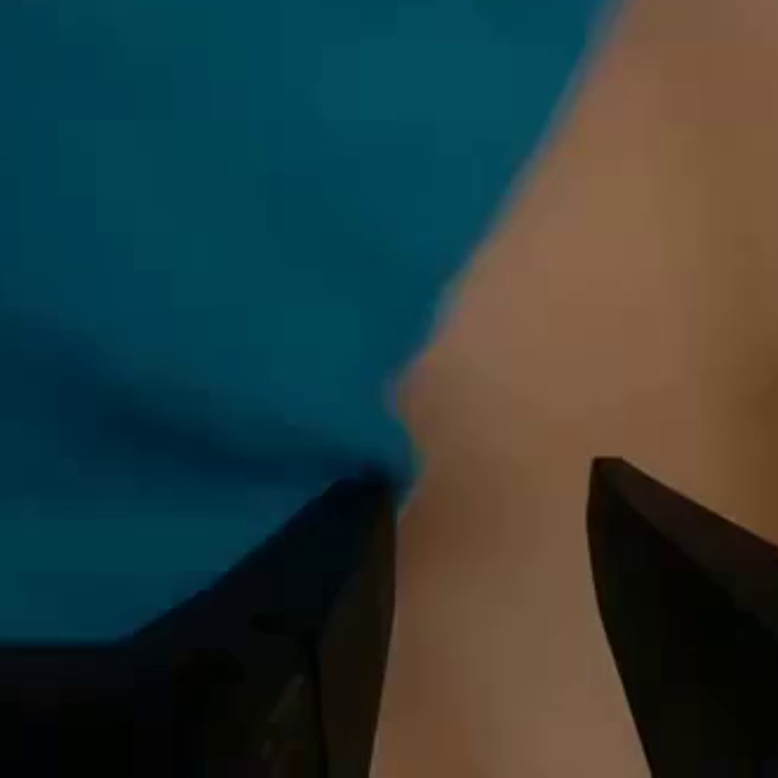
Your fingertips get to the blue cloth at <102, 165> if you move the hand 5.9 centimetres left, 4.5 centimetres up and 1.5 centimetres forward.
